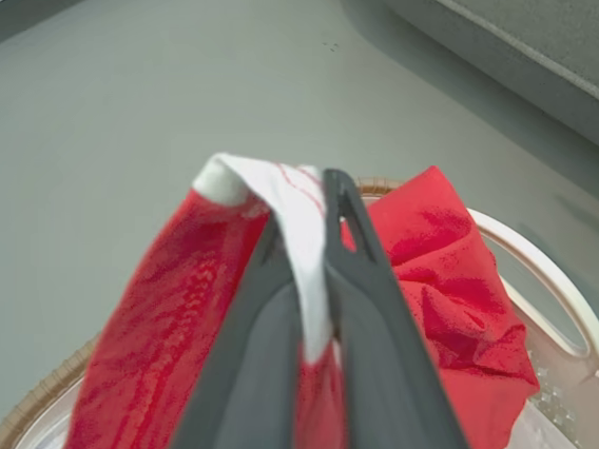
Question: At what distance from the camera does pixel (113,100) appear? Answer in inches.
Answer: Pixel (113,100) sits 22.3 inches from the camera.

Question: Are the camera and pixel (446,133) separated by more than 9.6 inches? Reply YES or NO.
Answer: YES.

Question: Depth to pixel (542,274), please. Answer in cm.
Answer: The depth of pixel (542,274) is 28.7 centimetres.

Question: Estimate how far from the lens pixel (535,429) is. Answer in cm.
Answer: Seen from the camera, pixel (535,429) lies at a depth of 31.8 centimetres.

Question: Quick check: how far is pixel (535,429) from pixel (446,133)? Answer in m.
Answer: From pixel (535,429) to pixel (446,133) it is 0.317 metres.

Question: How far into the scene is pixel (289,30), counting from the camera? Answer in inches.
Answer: From the lens, pixel (289,30) is about 24.3 inches away.

